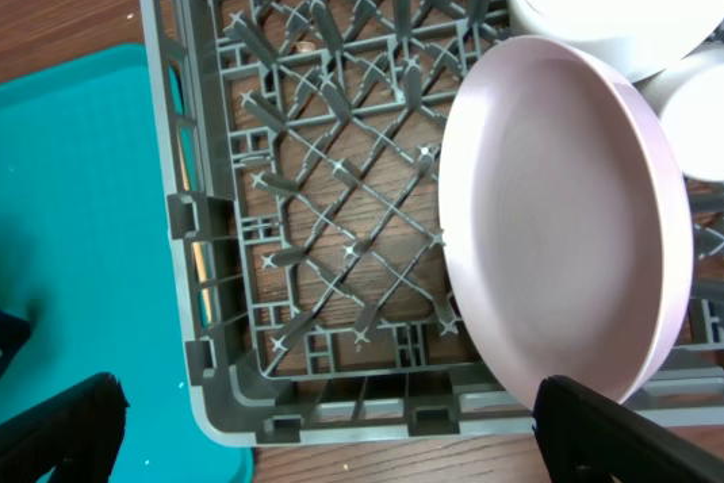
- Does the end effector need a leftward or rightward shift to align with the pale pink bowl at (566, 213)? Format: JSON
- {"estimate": "right"}
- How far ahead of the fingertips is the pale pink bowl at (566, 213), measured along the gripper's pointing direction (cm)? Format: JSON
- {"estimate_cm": 13.0}
